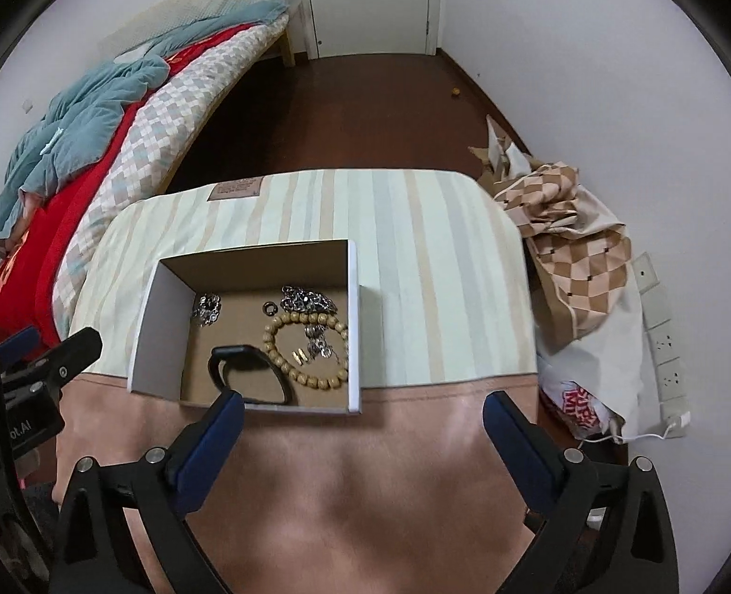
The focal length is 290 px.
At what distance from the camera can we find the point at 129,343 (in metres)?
0.249

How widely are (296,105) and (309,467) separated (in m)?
1.558

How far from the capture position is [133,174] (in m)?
0.388

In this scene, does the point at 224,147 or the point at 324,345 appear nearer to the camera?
the point at 324,345

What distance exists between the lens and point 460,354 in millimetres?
239

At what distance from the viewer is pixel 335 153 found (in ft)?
3.385

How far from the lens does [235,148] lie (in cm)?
109.0

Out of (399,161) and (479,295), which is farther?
(399,161)

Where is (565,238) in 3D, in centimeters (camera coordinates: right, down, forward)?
(47.6, -14.5, 56.5)

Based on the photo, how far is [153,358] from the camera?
19.6 cm

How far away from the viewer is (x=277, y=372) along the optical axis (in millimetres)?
225

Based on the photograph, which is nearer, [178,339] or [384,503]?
[384,503]

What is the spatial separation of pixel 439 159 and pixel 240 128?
959 mm

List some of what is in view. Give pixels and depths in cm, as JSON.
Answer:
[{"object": "striped table cloth", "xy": [412, 272], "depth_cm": 27.4}]

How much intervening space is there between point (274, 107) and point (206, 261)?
1433mm

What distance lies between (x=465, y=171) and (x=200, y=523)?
3.880 ft

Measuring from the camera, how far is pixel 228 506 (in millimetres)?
185

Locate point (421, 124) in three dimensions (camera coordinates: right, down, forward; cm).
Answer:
(24.9, -76.9, 111.7)
